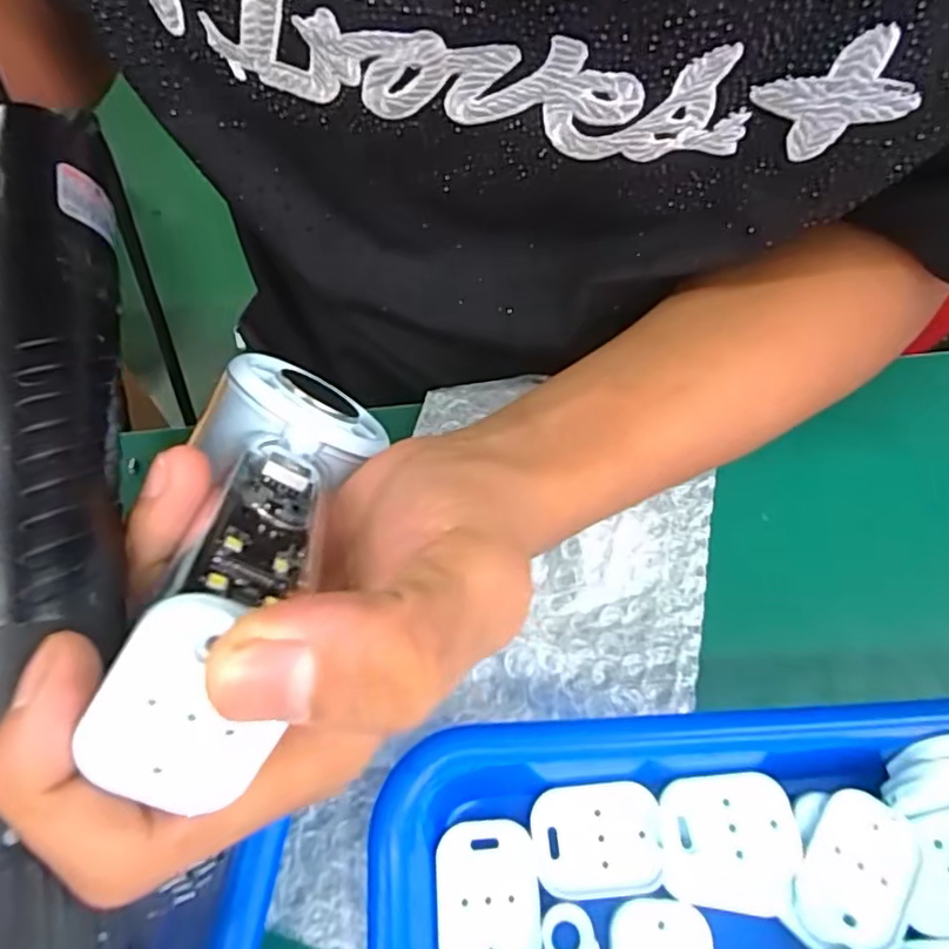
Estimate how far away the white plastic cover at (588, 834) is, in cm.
20.1
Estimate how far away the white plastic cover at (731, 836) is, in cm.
19.9
